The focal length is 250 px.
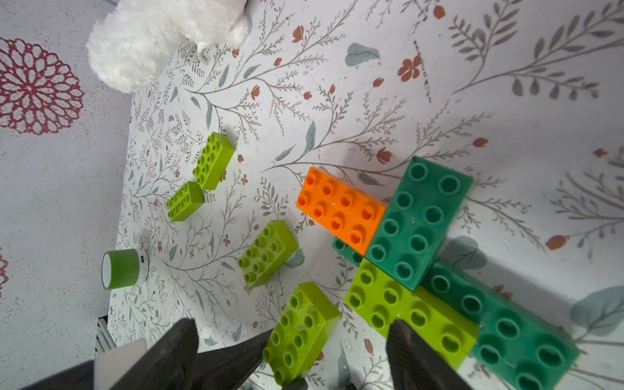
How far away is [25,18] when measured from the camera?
444 millimetres

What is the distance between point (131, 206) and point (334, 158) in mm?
508

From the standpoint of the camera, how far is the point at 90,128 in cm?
54.1

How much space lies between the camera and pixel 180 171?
38.9cm

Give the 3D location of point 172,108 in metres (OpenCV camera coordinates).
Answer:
(-0.247, -0.142, 0.419)

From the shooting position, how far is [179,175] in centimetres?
39.0

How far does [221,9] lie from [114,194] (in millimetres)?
550

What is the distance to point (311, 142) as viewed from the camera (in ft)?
0.776

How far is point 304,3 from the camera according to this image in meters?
0.252

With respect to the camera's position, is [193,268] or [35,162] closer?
[193,268]

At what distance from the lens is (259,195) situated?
275 mm

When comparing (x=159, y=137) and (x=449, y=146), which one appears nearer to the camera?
(x=449, y=146)

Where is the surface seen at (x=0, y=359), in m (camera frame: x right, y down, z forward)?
(-0.662, 0.327, 0.479)

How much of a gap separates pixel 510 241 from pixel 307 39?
0.226 meters

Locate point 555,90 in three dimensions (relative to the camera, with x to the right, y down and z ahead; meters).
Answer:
(0.129, -0.052, 0.143)

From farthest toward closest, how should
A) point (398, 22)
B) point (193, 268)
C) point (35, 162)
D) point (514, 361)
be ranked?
1. point (35, 162)
2. point (193, 268)
3. point (398, 22)
4. point (514, 361)

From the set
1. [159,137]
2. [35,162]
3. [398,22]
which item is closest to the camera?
[398,22]

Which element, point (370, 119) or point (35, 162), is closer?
point (370, 119)

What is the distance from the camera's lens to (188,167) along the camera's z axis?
37.3cm

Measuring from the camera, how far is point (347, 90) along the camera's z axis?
8.54 inches

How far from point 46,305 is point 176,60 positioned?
59.4 centimetres

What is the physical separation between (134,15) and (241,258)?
263mm

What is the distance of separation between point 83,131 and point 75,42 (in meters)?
0.180
